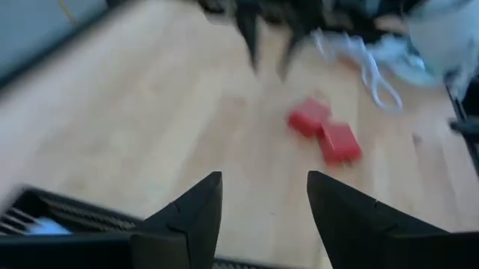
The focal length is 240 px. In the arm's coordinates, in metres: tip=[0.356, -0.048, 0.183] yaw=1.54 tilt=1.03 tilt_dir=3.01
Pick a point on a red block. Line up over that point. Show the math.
Red block: at (310, 114)
Where the gripper would land: (222, 265)
Gap right in the image ≈ 0.120 m
Gap up in the image ≈ 0.205 m
Image right, in the arm's axes = (cos(yaw), sin(yaw)) = (cos(1.54), sin(1.54)) = (0.031, 1.000)
Image up, in the arm's axes = (-sin(yaw), cos(yaw)) = (-1.000, 0.031)
Move = gap right · image right + gap up · image up = 0.120 · (0.031, 1.000) + 0.205 · (-1.000, 0.031) = (-0.201, 0.126) m
Target = tip + move = (0.356, -0.048) + (-0.201, 0.126) = (0.155, 0.078) m
Distance to move = √((-0.201)² + 0.126²) = 0.237 m
Lined up before moving (within 0.02 m)? 0.237 ≥ 0.02, so no
